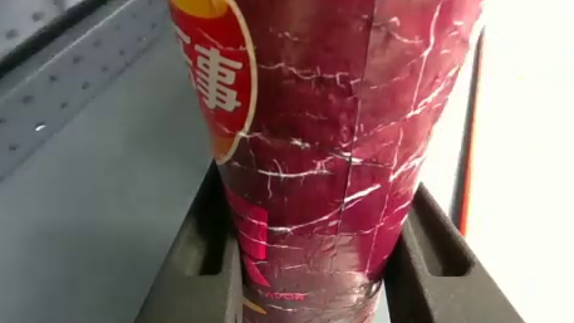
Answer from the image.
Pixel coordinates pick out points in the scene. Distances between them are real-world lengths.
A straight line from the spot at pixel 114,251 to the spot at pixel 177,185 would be 5.7 cm long.
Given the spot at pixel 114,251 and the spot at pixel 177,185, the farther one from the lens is the spot at pixel 177,185.
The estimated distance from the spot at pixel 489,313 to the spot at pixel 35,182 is 27.4 cm.
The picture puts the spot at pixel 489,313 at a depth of 6.8 cm.
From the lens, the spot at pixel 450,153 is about 31.2 cm away.
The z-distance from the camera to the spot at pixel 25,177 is 26.3 cm.
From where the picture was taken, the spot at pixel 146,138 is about 29.2 cm away.
